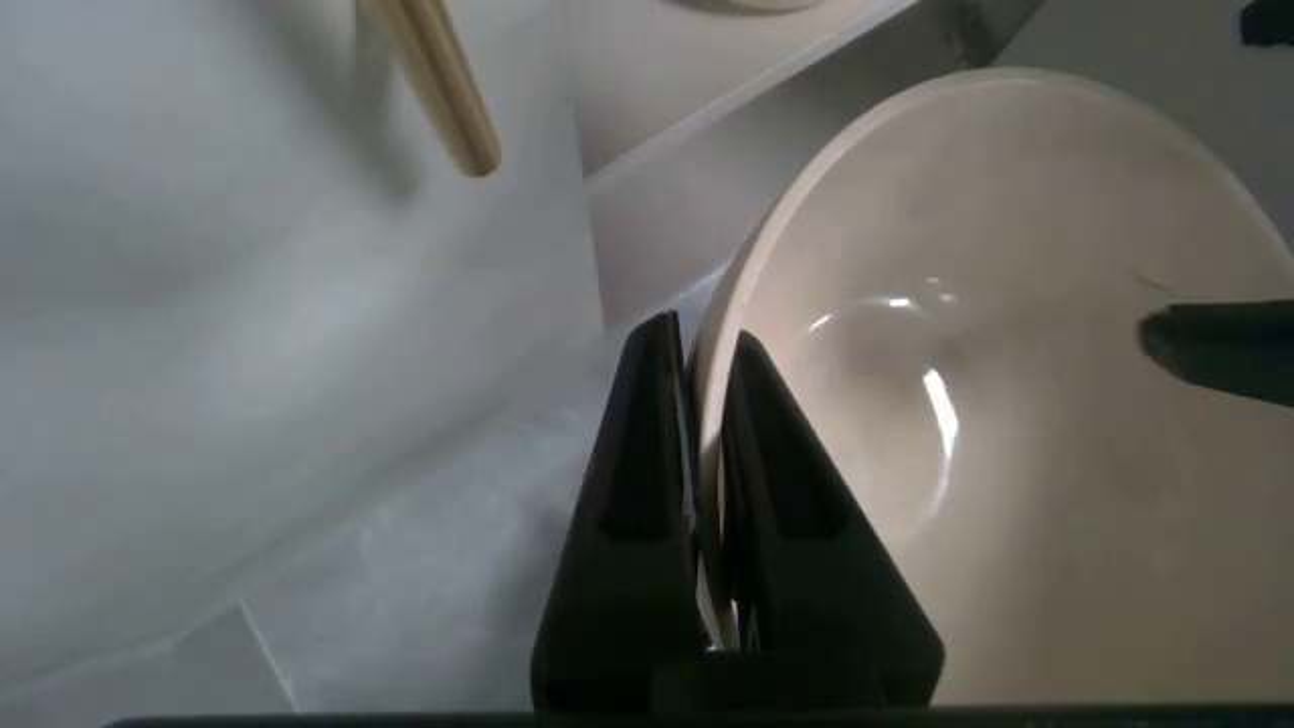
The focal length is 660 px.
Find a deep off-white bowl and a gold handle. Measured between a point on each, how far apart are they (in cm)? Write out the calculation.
Deep off-white bowl: pixel (1013, 213), depth: about 15.7 cm
Gold handle: pixel (437, 47), depth: about 11.9 cm
Difference across the image: about 12.7 cm
Depth difference = 15.7 - 11.9 = 3.8 cm
Straight-line distance = sqrt(difference across the image^2 + depth difference^2) = sqrt(12.7^2 + 3.8^2) = 13.3 cm
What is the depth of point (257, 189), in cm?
16.0
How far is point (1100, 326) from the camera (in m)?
0.17
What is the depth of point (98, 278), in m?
0.15
